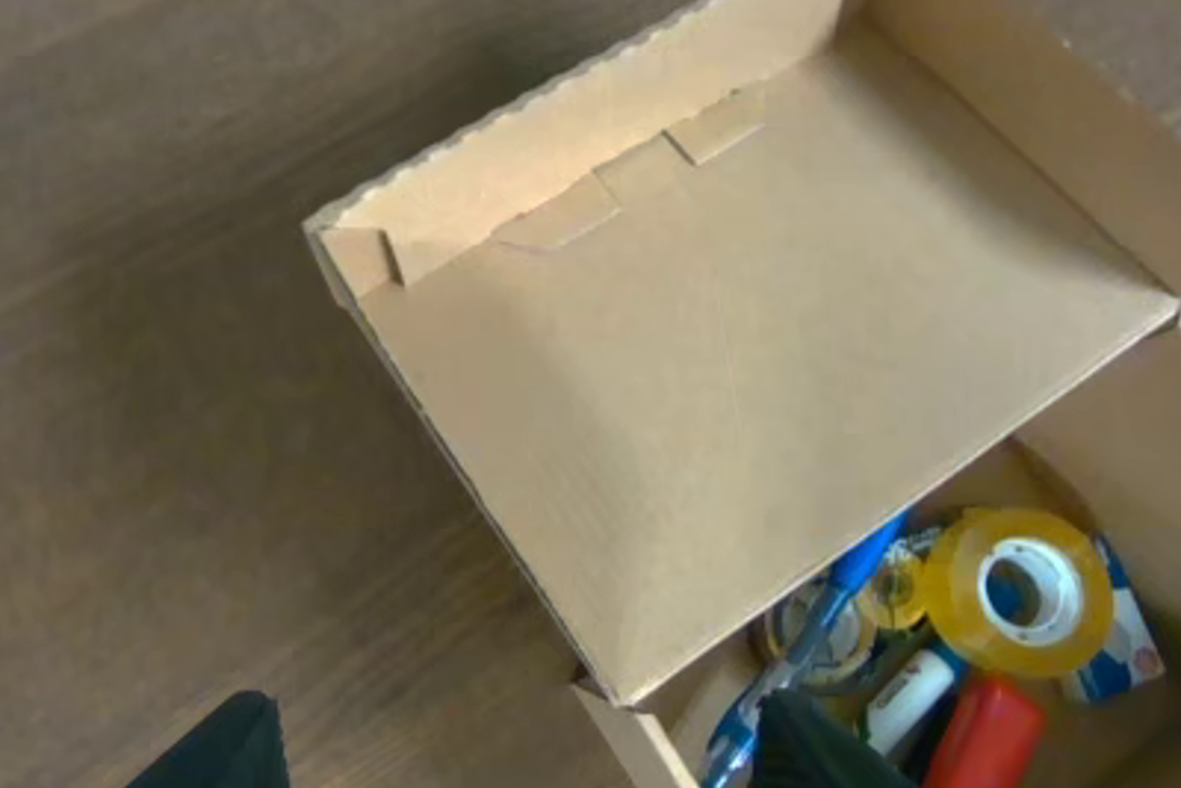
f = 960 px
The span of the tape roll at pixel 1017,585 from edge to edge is six centimetres.
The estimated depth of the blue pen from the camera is thirty-one centimetres.
